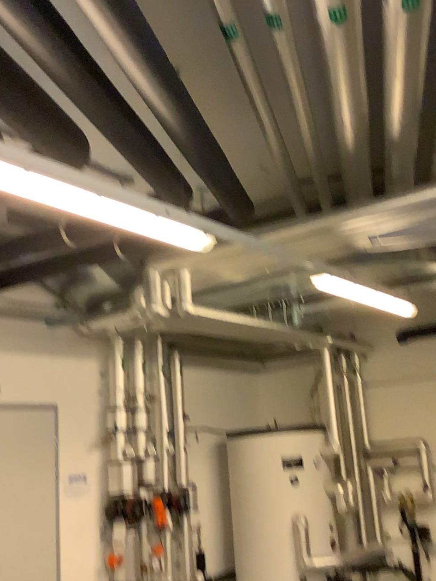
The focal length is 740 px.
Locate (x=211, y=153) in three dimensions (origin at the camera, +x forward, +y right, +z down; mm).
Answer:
(3355, -31, -625)

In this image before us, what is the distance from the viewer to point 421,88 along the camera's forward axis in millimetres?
3577

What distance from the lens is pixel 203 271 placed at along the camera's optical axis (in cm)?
497

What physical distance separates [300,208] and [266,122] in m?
0.95

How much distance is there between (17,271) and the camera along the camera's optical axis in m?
4.99

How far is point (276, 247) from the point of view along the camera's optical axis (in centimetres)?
481

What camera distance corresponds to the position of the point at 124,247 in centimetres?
459

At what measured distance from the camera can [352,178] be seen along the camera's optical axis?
440 cm

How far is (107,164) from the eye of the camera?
3056mm

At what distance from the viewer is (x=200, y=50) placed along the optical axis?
348 centimetres

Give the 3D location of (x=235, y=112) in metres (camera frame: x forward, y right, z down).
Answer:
(4.02, 0.10, -0.98)

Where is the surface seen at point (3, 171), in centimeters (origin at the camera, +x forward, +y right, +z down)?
(254, -73, -41)

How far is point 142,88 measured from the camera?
8.89 ft
